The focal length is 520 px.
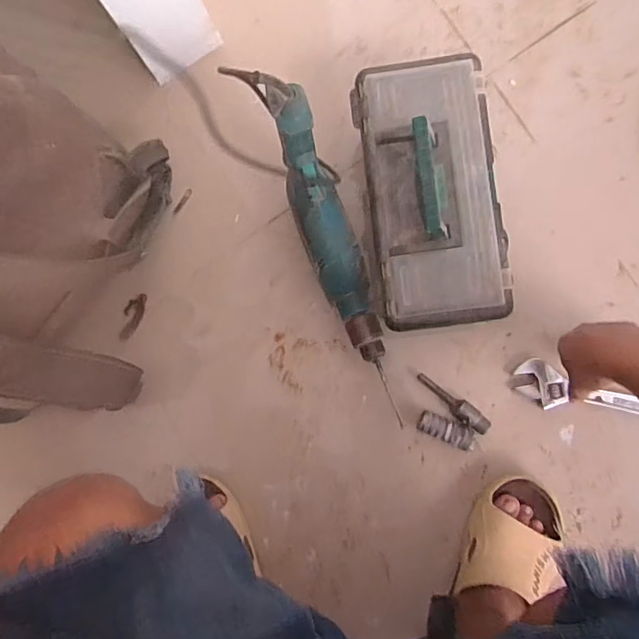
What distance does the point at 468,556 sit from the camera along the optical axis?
599 mm

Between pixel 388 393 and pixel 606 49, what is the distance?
50.9 centimetres

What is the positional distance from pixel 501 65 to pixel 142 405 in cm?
64.2

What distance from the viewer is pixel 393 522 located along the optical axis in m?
0.643

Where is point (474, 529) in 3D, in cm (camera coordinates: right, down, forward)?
(18.6, 25.2, 60.5)

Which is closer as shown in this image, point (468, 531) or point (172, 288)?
point (468, 531)

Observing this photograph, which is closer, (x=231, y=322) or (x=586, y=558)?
(x=586, y=558)

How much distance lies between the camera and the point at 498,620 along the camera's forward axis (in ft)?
1.795

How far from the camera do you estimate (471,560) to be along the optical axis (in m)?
0.594

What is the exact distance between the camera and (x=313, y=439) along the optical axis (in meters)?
0.662

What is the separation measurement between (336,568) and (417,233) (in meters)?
0.424

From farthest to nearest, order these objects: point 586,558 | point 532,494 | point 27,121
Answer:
point 532,494, point 27,121, point 586,558

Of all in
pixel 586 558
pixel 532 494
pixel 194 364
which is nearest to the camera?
pixel 586 558

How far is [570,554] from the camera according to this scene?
0.354 metres

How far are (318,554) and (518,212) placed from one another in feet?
1.657

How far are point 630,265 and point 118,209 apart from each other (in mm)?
629

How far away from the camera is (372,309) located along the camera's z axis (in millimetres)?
632

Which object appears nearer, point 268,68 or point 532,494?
point 532,494

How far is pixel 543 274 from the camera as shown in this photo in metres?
0.651

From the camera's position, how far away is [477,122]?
563 millimetres

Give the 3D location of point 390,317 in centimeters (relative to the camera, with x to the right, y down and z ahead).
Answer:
(7.7, -0.2, 56.4)

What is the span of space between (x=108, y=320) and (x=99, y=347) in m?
0.038

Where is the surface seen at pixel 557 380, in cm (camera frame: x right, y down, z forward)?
(29.5, 7.6, 63.2)
